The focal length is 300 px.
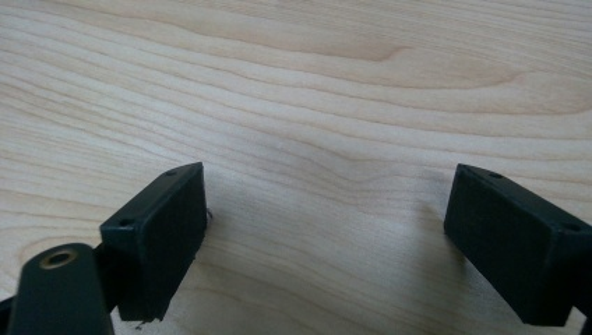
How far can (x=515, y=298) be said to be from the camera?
0.215 feet

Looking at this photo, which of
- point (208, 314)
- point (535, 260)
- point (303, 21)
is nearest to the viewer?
point (535, 260)

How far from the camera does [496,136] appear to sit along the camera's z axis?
0.389 ft

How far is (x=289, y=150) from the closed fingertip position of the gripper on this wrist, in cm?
1.9

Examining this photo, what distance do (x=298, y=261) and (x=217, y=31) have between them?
0.12 meters

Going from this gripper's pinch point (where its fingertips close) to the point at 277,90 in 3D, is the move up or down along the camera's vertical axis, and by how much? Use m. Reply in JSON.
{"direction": "up", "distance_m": 0.042}

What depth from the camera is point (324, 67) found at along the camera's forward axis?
136 millimetres

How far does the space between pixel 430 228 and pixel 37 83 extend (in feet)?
0.57

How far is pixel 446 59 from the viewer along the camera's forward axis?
0.451ft

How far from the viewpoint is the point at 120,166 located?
0.11 meters

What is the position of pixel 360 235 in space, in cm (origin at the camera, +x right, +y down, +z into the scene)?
(2.2, 2.2, 10.1)

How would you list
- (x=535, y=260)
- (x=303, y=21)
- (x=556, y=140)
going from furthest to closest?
(x=303, y=21) → (x=556, y=140) → (x=535, y=260)

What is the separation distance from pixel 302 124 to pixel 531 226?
81 mm

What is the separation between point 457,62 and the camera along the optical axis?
137mm

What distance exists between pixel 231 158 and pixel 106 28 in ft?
0.33

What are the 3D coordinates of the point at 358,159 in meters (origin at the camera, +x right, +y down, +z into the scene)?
(0.024, -0.003, 0.114)

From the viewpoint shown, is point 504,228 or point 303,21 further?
point 303,21

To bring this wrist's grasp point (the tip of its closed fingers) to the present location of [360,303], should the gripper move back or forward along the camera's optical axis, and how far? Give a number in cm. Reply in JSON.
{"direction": "back", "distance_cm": 2.1}

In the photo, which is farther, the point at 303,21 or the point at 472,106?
the point at 303,21

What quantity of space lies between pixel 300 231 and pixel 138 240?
0.05 metres

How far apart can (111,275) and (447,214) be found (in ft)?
0.32

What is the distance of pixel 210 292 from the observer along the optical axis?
0.09 metres

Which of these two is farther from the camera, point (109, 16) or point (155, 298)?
point (109, 16)

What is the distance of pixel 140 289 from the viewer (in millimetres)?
64

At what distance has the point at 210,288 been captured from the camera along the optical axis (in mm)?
94

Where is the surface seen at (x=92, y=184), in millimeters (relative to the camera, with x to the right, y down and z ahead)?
(-74, 6, 111)

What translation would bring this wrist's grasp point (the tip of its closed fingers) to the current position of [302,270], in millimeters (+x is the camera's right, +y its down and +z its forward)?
(-7, 24, -16)
